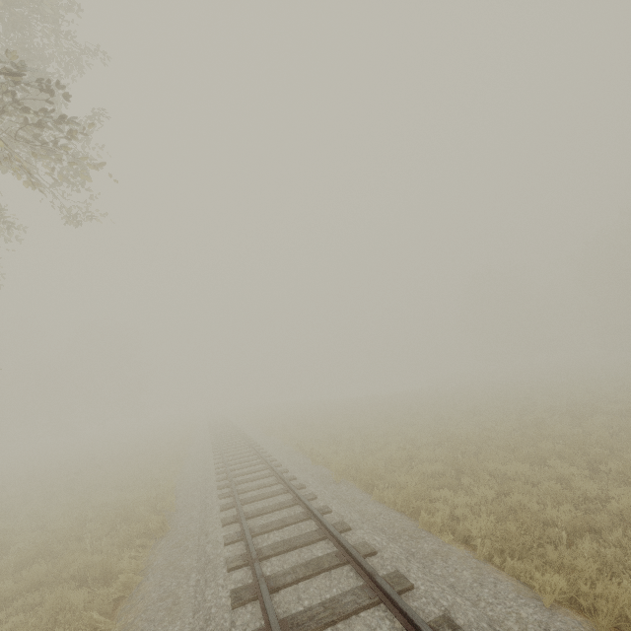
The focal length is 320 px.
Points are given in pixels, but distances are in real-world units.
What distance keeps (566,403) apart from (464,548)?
15.0m

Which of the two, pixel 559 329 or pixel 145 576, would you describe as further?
pixel 559 329

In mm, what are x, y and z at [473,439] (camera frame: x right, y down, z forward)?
(6301, 4927, 12562)

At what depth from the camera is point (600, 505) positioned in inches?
270

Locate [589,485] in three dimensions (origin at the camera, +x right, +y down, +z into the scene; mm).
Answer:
(6348, 3946, 7320)

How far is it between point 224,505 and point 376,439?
8.75 metres

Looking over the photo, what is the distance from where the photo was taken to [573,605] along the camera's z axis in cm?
457

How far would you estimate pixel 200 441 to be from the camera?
24203 millimetres

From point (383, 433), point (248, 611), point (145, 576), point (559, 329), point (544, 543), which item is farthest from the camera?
point (559, 329)

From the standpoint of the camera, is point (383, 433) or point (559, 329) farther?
point (559, 329)

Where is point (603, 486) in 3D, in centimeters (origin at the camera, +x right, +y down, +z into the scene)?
(698, 414, 763)

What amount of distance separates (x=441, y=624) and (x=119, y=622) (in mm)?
5373

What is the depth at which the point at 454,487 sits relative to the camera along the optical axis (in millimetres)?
8828

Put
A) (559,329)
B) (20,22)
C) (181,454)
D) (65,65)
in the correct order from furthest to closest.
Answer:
(559,329) > (181,454) > (65,65) > (20,22)

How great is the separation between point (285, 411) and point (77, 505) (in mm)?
26245

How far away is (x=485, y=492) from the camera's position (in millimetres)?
7703

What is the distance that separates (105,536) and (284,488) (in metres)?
5.58

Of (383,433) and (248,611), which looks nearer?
(248,611)

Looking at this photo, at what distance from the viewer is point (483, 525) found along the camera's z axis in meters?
6.12
